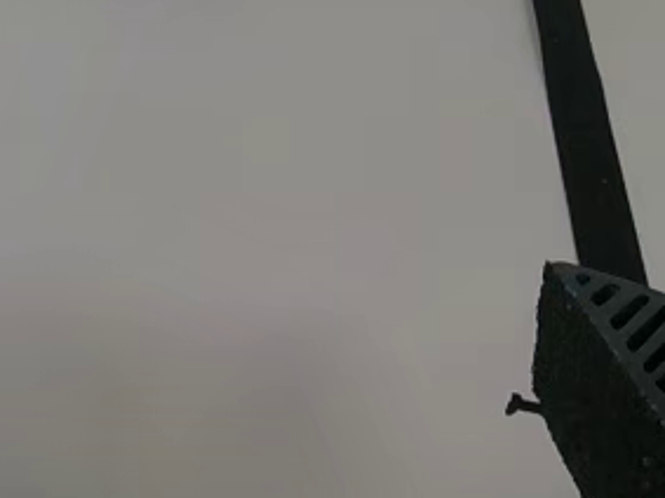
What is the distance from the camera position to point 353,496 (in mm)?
282

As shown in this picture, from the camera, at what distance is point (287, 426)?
0.975ft

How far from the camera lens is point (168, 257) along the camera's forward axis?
34.1 cm

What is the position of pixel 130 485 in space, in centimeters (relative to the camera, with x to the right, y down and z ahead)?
(-6.3, 7.4, 28.1)

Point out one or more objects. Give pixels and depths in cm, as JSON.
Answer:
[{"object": "long black strip", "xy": [569, 71], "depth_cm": 41.7}]

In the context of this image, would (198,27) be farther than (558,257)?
Yes

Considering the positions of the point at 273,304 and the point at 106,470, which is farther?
the point at 273,304

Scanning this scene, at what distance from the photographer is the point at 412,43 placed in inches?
16.82

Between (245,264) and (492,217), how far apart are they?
9.7 centimetres

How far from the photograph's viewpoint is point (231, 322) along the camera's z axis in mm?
323

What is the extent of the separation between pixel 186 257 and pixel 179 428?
0.072 m

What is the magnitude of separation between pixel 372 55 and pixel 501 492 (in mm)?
215

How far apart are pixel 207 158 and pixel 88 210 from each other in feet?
0.174

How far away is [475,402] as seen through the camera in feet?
1.001

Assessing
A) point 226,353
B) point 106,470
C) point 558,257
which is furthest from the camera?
point 558,257

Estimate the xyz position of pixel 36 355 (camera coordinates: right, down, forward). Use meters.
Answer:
(-0.102, 0.037, 0.311)

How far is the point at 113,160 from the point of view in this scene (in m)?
0.373

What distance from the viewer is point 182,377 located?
1.010 ft
